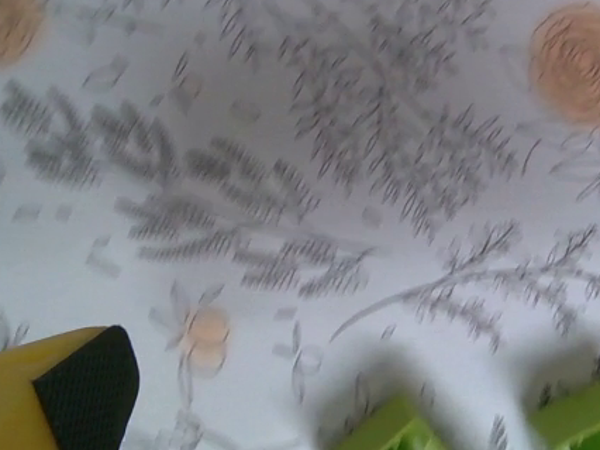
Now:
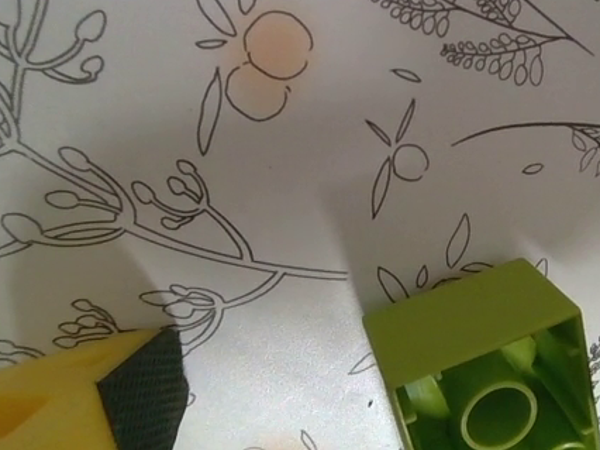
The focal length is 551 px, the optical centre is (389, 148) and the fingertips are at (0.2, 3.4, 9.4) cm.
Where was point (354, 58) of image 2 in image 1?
[253, 316]
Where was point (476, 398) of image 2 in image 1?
out of view
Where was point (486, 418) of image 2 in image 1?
out of view
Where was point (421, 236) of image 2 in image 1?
[336, 400]
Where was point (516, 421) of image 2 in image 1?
out of view
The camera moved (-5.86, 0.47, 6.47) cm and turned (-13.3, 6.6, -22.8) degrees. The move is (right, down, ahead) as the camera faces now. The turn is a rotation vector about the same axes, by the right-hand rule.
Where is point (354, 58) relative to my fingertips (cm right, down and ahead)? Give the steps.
In image 1: (253, 316)
Lens distortion: small
Without the rotation = (253, 316) rotated by (13.3, -6.6, 22.8) degrees = (159, 112)
Parallax in x = 159 - 354 = -195 px
Pixels from centre = 159 - 389 = -230 px
Depth = (focal length × move right - pixels from centre × move ahead) / parallax = (551 × (-5.86) - (-230) × 6.47) / (-195) = (-3228.86 - (-1488.1)) / (-195) = -1740.76 / (-195) = 8.9 cm
Right of the camera = (x - centre x) × depth / focal length = (354 - 389) × 8.9 / 551 = -0.6 cm
Down from the camera = (y - centre y) × depth / focal length = (58 - 148) × 8.9 / 551 = -1.5 cm
Offset = (right, down, depth) - fingertips = (-0.6, -1.5, 8.9) - (0.2, 3.4, 9.4) = (-0.8, -4.9, -0.5) cm
Is that point where the fingertips would close? no
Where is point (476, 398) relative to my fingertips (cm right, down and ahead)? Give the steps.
In image 1: out of view, so can't triangulate
Depth ≈ 8.5 cm
Right of the camera = (x - centre x) × depth / focal length = (476 - 389) × 8.5 / 551 = 1.3 cm
Down from the camera = (y - centre y) × depth / focal length = (398 - 148) × 8.5 / 551 = 3.9 cm
Offset = (right, down, depth) - fingertips = (1.3, 3.9, 8.5) - (0.2, 3.4, 9.4) = (1.1, 0.5, -0.9) cm
Is that point where the fingertips would close? yes
